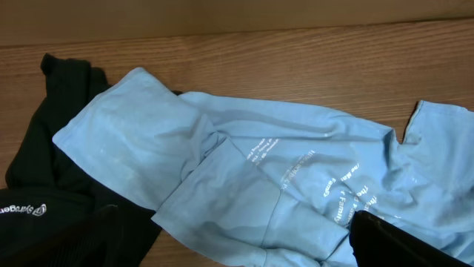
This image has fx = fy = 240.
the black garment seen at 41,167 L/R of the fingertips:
Left
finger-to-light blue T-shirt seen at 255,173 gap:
26.9cm
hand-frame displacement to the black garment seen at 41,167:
Left 28.0cm, down 12.2cm and forward 21.4cm
